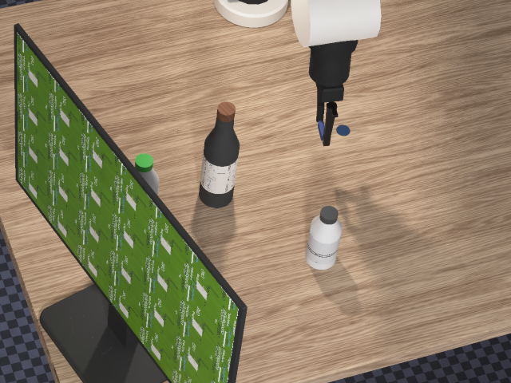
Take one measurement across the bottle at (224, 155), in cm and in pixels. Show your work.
Real size ≈ 5.8 cm
Edges: (204, 152), (238, 157)
Size in the image = √((238 − 204)² + (157 − 152)²) = 34 px
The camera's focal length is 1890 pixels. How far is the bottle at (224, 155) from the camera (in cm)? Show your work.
Depth = focal length × real size / size in the image = 1890 × 5.8 / 34 = 322.4 cm
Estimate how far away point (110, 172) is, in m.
2.787
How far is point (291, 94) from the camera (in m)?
3.472
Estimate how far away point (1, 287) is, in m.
4.124
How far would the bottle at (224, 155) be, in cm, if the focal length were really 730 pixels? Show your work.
Depth = focal length × real size / size in the image = 730 × 5.8 / 34 = 124.5 cm
